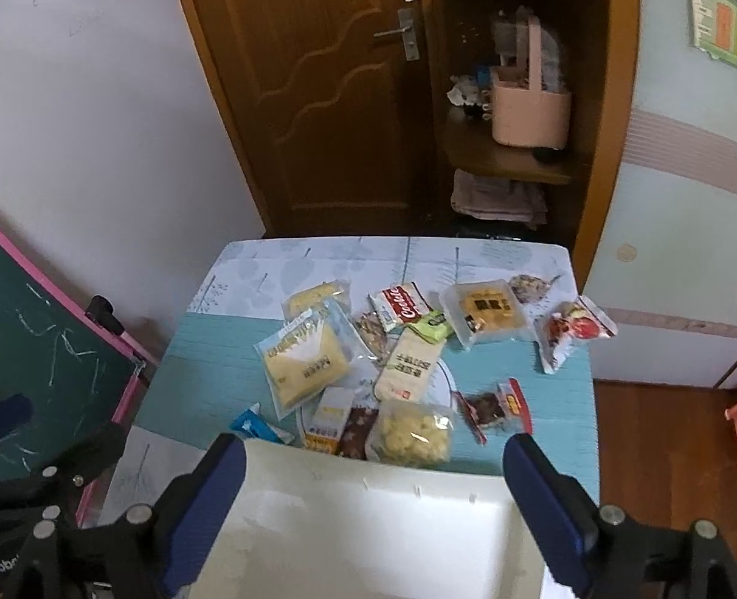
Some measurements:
Between pixel column 293, row 28 and the big yellow cracker bag seen at column 303, row 364, the one closer to the camera is the big yellow cracker bag seen at column 303, row 364.
The actual distance between the white tray seen at column 373, row 574 and the small blue packet seen at column 258, row 428 is close to 220 millimeters.
From where the picture was taken, the small blue packet seen at column 258, row 428 is about 420 millimeters away.
From the viewpoint of this photo, the white tray seen at column 373, row 574 is 307 millimeters away.
